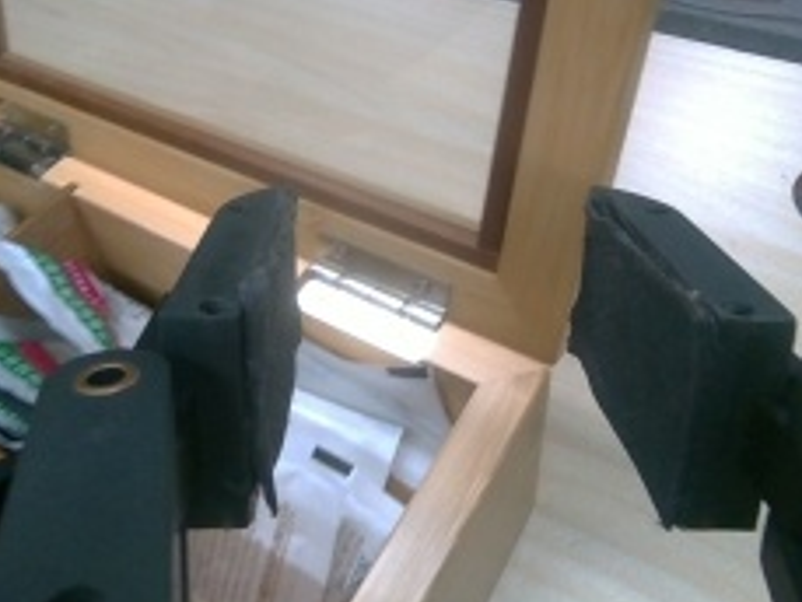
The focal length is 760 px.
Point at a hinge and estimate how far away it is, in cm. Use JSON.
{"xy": [22, 141], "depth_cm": 25.0}
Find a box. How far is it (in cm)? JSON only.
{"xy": [117, 208], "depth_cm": 22.2}
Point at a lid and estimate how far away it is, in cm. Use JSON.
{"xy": [239, 68], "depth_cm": 21.1}
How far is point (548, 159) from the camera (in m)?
0.15
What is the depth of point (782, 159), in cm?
31.3
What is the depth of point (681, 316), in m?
0.07
